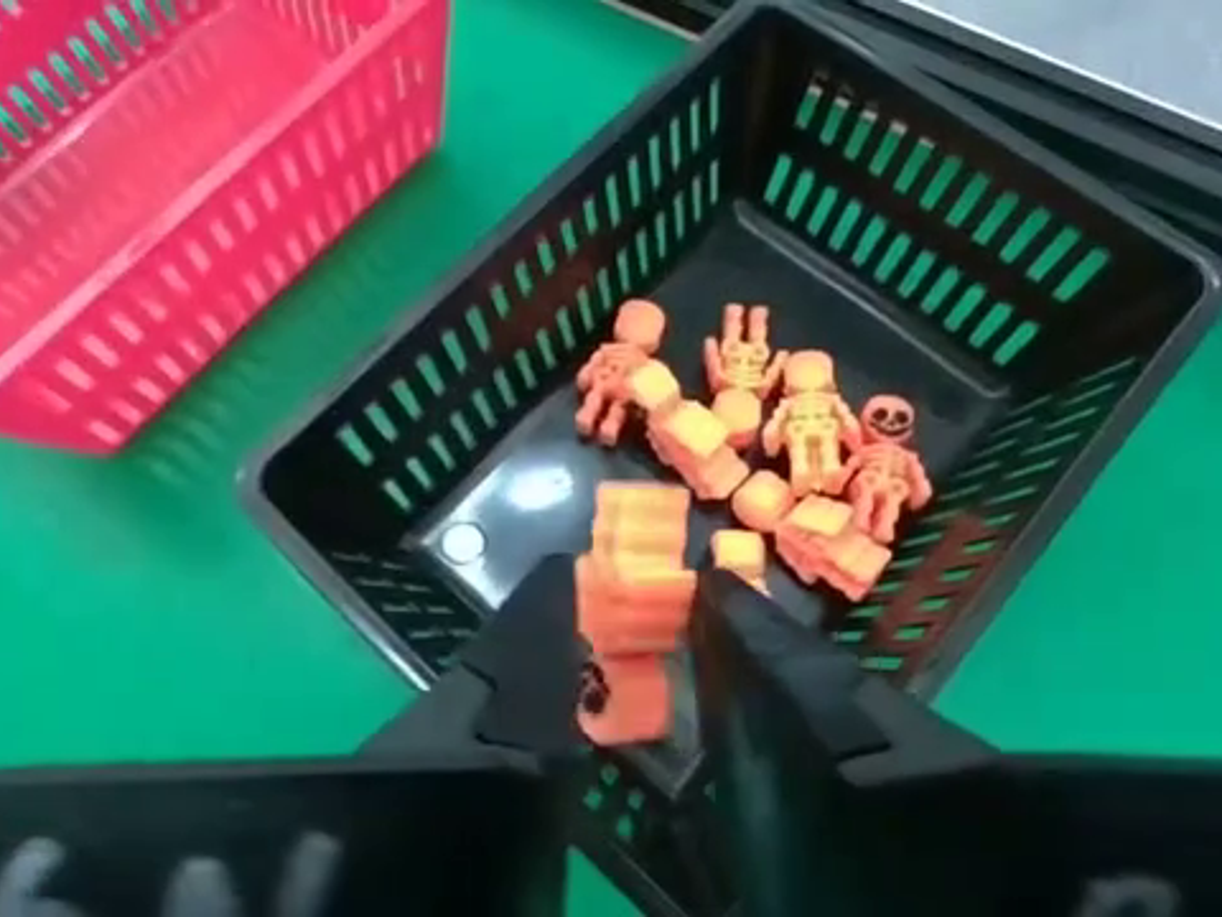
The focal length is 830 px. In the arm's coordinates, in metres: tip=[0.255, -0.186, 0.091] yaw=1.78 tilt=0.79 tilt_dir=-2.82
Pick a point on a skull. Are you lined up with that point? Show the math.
Skull: at (889, 411)
Spot straight below the gripper: (640, 620)
Offset right in the image ≈ 0.056 m
Offset up in the image ≈ 0.058 m
Image right, in the arm's axes = (cos(yaw), sin(yaw)) = (cos(1.78), sin(1.78)) = (-0.208, 0.978)
Image up, in the arm's axes = (-sin(yaw), cos(yaw)) = (-0.978, -0.208)
Move = offset right · image right + offset up · image up = 0.056 · (-0.208, 0.978) + 0.058 · (-0.978, -0.208) = (-0.068, 0.043) m
Goal = tip + move = (0.255, -0.186) + (-0.068, 0.043) = (0.187, -0.143) m
Length of the move = √((-0.068)² + 0.043²) = 0.080 m
Lined up (within 0.02 m)? 0.080 ≥ 0.02, so no
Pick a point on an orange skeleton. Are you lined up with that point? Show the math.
Orange skeleton: at (810, 429)
Spot straight below the gripper: (640, 620)
Offset right in the image ≈ 0.038 m
Offset up in the image ≈ 0.052 m
Image right, in the arm's axes = (cos(yaw), sin(yaw)) = (cos(1.78), sin(1.78)) = (-0.208, 0.978)
Image up, in the arm's axes = (-sin(yaw), cos(yaw)) = (-0.978, -0.208)
Move = offset right · image right + offset up · image up = 0.038 · (-0.208, 0.978) + 0.052 · (-0.978, -0.208) = (-0.059, 0.026) m
Goal = tip + move = (0.255, -0.186) + (-0.059, 0.026) = (0.196, -0.160) m
Length of the move = √((-0.059)² + 0.026²) = 0.064 m
Lined up (within 0.02 m)? 0.064 ≥ 0.02, so no
